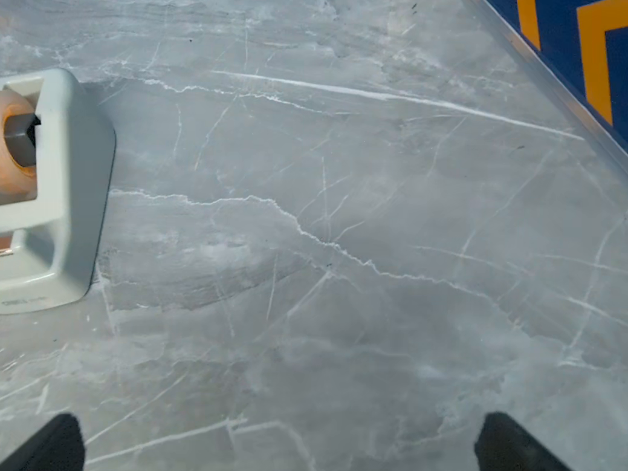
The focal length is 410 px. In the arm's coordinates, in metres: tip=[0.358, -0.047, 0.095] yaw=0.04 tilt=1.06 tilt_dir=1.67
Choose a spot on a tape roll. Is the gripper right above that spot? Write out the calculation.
Tape roll: pixel (11, 178)
Spot straight below the gripper: (297, 458)
Offset right in the image ≈ -0.132 m
Offset up in the image ≈ 0.109 m
Image right, in the arm's axes = (cos(yaw), sin(yaw)) = (cos(0.04), sin(0.04)) = (0.999, 0.040)
Image up, in the arm's axes = (-sin(yaw), cos(yaw)) = (-0.040, 0.999)
Move = offset right × image right + offset up × image up = -0.132 × (0.999, 0.040) + 0.109 × (-0.040, 0.999) = (-0.136, 0.104) m
Target = tip + move = (0.358, -0.047) + (-0.136, 0.104) = (0.222, 0.057) m
Distance to move = √((-0.136)² + 0.104²) = 0.171 m
Lined up (within 0.02 m)? 0.171 ≥ 0.02, so no
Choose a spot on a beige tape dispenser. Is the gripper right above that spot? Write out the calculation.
Beige tape dispenser: pixel (40, 135)
Spot straight below the gripper: (297, 458)
Offset right in the image ≈ -0.121 m
Offset up in the image ≈ 0.129 m
Image right, in the arm's axes = (cos(yaw), sin(yaw)) = (cos(0.04), sin(0.04)) = (0.999, 0.040)
Image up, in the arm's axes = (-sin(yaw), cos(yaw)) = (-0.040, 0.999)
Move = offset right × image right + offset up × image up = -0.121 × (0.999, 0.040) + 0.129 × (-0.040, 0.999) = (-0.126, 0.124) m
Target = tip + move = (0.358, -0.047) + (-0.126, 0.124) = (0.232, 0.077) m
Distance to move = √((-0.126)² + 0.124²) = 0.177 m
Lined up (within 0.02 m)? 0.177 ≥ 0.02, so no
